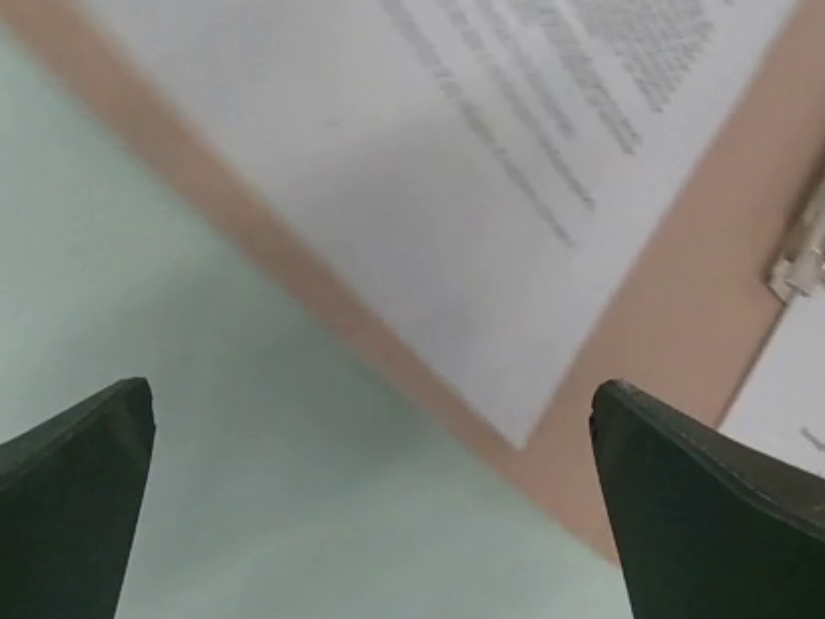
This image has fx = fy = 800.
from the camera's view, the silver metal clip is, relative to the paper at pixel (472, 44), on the right.
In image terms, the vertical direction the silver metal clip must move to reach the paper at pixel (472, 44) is up.
